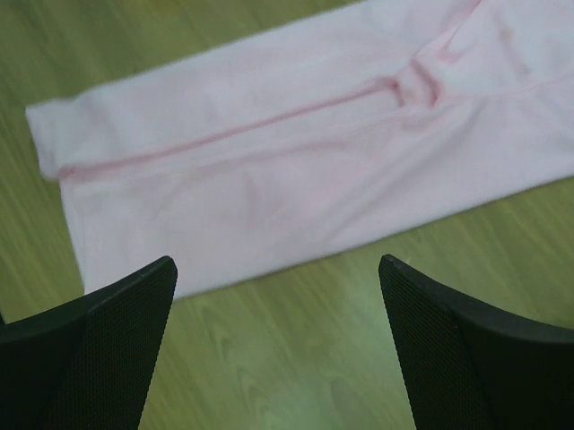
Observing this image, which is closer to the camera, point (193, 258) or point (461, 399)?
point (461, 399)

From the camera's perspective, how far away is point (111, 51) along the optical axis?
0.38 metres

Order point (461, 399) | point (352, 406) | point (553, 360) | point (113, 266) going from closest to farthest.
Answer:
point (553, 360)
point (461, 399)
point (352, 406)
point (113, 266)

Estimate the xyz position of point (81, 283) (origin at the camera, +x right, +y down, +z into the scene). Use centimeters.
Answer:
(-21.2, 6.8, 35.5)

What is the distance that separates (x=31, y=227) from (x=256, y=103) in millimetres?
270

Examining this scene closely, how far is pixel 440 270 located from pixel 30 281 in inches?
16.17

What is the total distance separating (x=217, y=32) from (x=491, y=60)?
27.9cm

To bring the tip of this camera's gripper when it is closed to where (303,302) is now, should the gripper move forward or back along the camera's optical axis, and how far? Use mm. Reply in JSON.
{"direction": "forward", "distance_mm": 183}

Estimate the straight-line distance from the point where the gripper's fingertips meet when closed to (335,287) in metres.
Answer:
0.19

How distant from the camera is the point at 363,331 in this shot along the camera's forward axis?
324mm

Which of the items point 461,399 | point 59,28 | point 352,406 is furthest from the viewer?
point 59,28

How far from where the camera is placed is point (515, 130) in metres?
0.33

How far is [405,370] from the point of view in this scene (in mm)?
117

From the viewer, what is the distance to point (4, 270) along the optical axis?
0.36 meters

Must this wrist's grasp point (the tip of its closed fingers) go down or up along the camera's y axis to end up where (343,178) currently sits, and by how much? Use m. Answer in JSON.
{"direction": "up", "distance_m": 0.056}

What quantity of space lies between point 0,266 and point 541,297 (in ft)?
1.75

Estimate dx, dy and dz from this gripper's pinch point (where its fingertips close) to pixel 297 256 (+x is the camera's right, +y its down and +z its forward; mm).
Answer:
(13, 18, 184)

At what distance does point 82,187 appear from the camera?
0.36m

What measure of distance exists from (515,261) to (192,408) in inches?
13.03

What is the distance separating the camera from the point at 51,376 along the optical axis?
0.238 feet

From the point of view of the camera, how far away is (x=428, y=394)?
0.10 m

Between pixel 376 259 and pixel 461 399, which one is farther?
pixel 376 259

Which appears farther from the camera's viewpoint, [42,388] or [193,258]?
[193,258]

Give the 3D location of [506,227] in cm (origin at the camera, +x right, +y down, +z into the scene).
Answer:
(20.1, 1.0, 32.4)

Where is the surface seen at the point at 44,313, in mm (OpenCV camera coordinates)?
(-63, 25, 89)

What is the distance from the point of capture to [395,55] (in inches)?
13.81

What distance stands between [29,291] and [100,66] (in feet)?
0.82
